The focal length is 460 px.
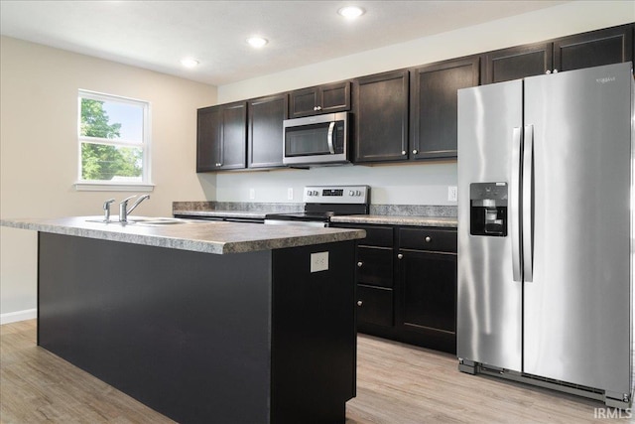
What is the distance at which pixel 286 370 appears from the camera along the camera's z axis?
1.79 m

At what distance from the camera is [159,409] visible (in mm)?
2256

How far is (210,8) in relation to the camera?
3.29 m

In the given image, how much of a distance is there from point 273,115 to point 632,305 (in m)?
3.36

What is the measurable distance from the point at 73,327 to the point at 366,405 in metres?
1.89

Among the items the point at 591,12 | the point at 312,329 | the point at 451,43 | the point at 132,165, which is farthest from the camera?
the point at 132,165

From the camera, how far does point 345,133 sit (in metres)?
3.94

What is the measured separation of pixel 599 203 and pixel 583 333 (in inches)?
26.3

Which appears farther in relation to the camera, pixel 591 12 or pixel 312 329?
pixel 591 12

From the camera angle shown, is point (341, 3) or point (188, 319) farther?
point (341, 3)

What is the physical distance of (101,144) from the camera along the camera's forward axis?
462 centimetres

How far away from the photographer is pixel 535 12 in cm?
331

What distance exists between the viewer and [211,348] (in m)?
1.97

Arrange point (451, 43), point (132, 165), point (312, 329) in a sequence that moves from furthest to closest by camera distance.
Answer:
point (132, 165), point (451, 43), point (312, 329)

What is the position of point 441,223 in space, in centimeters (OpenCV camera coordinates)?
(83, 8, 311)

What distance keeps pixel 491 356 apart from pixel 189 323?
5.71 ft

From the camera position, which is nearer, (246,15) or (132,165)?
(246,15)

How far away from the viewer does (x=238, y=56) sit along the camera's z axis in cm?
439

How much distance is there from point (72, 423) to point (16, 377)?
0.81 meters

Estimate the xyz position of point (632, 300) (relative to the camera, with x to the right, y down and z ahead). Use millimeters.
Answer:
(1563, 438, 2299)

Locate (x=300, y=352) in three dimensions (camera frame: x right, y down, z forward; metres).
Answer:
(-0.07, 0.56, 1.85)

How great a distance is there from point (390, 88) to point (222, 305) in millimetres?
2462

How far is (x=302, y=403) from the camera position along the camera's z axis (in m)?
1.87
